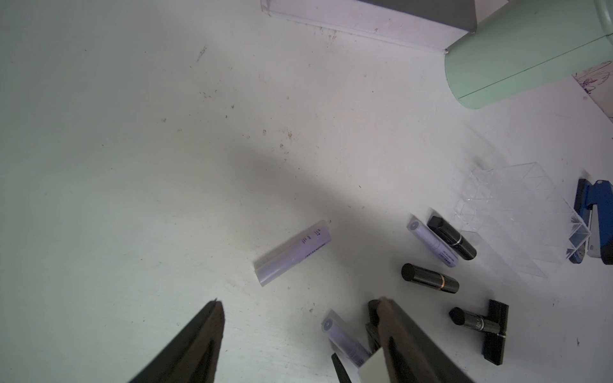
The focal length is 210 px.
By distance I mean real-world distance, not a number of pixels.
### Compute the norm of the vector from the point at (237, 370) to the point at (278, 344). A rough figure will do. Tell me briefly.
Around 4 cm.

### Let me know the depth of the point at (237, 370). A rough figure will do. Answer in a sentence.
I'd say 20 cm.

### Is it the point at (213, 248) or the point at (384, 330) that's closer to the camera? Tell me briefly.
The point at (384, 330), by the look of it.

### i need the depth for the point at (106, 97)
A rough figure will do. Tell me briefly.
18 cm or so.

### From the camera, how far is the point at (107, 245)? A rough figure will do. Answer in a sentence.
The depth is 17 cm.

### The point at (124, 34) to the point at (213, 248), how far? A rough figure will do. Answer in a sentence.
The distance is about 19 cm.

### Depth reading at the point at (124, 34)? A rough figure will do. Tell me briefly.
About 18 cm.

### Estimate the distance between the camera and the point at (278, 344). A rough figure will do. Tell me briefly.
Close to 21 cm.

